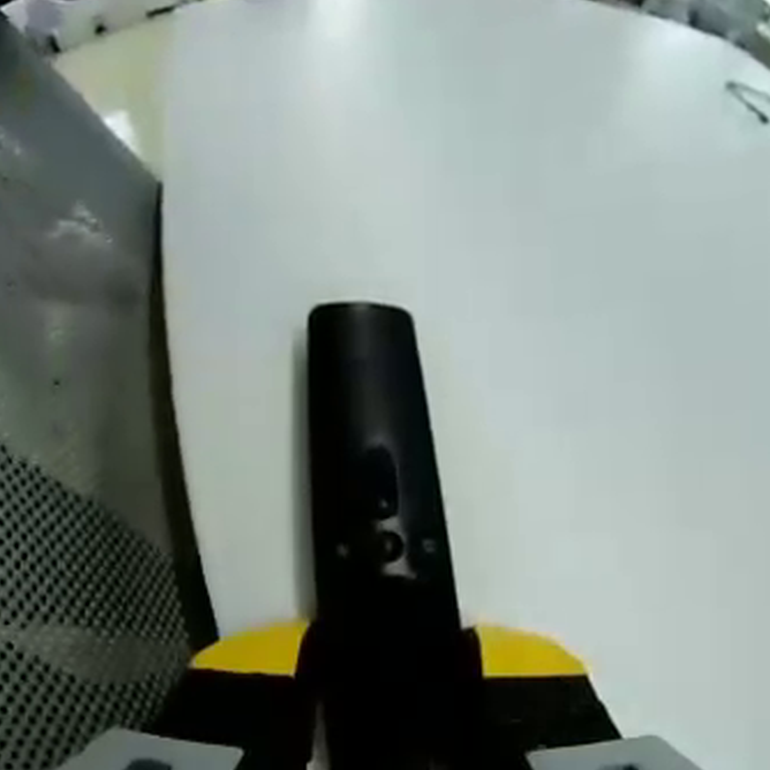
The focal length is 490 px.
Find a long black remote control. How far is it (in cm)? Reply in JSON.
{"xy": [388, 625], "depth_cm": 10.5}
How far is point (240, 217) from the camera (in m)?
0.218
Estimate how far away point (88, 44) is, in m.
2.764
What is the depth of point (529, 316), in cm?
19.1
